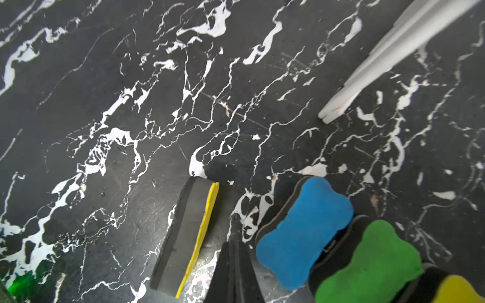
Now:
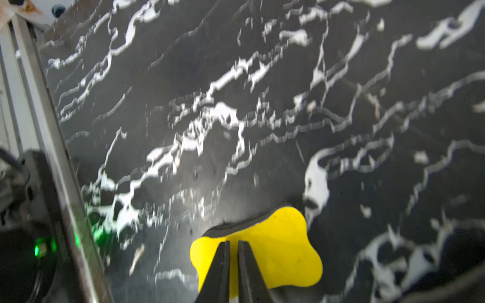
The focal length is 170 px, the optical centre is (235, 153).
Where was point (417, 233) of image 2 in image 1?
[261, 187]
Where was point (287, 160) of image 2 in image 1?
[174, 162]
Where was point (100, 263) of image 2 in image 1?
out of view
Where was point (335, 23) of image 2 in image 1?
[192, 52]
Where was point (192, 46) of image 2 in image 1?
[79, 82]
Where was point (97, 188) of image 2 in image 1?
[1, 239]
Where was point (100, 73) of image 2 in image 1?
out of view
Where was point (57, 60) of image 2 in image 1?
out of view
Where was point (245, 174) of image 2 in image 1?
[145, 182]
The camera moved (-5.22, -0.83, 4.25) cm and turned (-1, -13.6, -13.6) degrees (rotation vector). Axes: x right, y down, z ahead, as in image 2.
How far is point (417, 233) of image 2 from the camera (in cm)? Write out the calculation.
Match in image 1: (261, 187)
Lens distortion: small, but non-square pixels can throw off triangulation
Depth ≈ 9.3 cm
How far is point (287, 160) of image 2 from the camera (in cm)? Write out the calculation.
Match in image 1: (174, 162)
Lens distortion: small
Corrected for the turn = (174, 162) rotated by (1, 13.6, 13.6) degrees = (216, 149)
Shift in x = 216 - 287 = -71 px
Pixels from centre = 216 - 235 = -19 px
Depth = (focal length * move right - pixels from centre * move ahead) / shift = (170 * (-5.22) - (-19) * 4.25) / (-71) = (-887.4 - (-80.75)) / (-71) = -806.65 / (-71) = 11.4 cm
